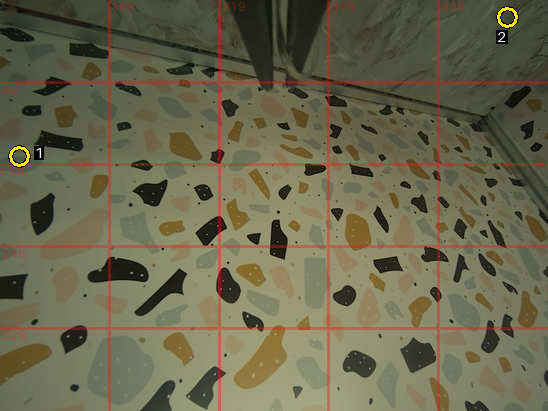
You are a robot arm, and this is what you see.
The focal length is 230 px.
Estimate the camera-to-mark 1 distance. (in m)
approximately 0.302 m
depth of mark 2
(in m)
approximately 0.444 m
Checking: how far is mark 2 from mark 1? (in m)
approximately 0.848 m
